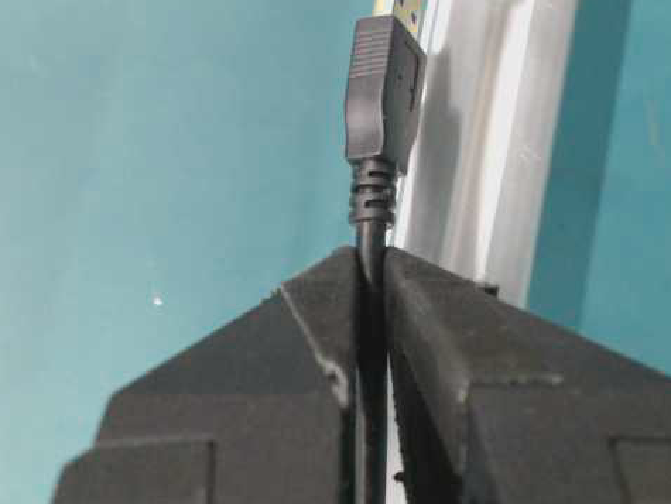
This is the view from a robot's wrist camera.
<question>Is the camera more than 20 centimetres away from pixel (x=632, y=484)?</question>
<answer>no</answer>
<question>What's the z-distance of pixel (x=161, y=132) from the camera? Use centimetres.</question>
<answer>21.5 centimetres, roughly.</answer>
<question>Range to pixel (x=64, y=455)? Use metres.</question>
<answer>Maybe 0.203 metres.</answer>
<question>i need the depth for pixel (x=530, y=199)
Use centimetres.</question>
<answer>Maybe 18.8 centimetres.</answer>
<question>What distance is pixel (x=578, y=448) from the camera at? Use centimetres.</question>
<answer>About 7.1 centimetres.</answer>
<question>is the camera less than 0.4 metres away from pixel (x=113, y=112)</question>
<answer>yes</answer>
